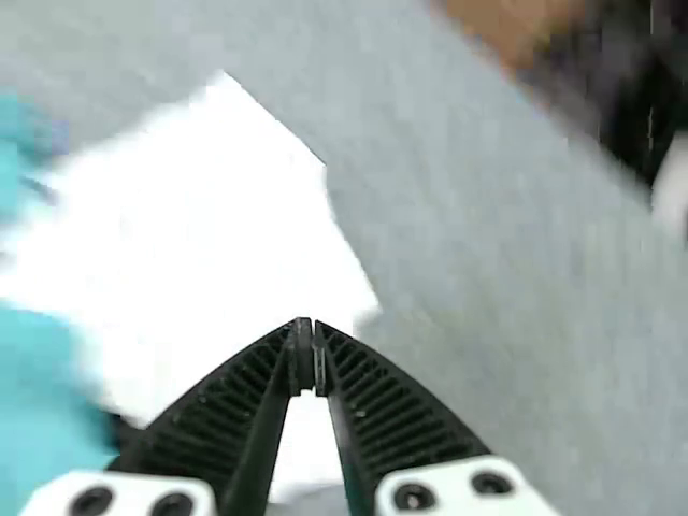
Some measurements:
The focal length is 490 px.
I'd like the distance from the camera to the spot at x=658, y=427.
I'd estimate 30.2 centimeters.
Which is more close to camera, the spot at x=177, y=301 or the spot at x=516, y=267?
It looks like the spot at x=177, y=301 is nearer.
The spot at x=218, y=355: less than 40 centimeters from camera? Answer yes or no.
yes
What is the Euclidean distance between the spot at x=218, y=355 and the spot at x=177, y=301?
It comes to 3.6 centimeters.
